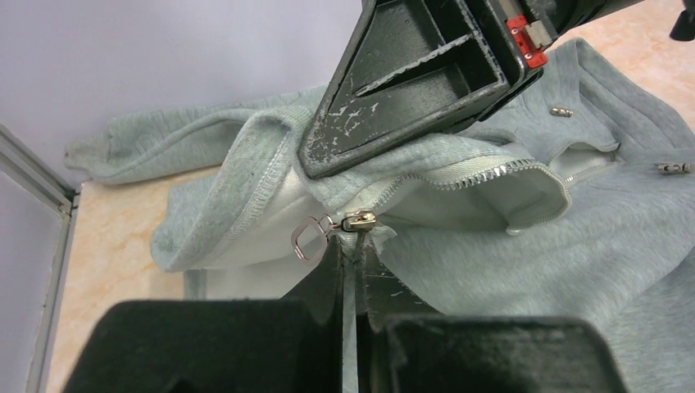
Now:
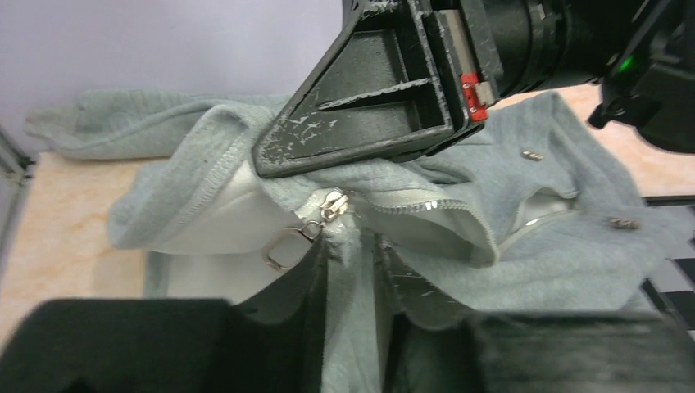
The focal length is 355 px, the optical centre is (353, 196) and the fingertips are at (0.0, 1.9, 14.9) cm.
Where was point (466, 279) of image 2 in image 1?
[497, 250]
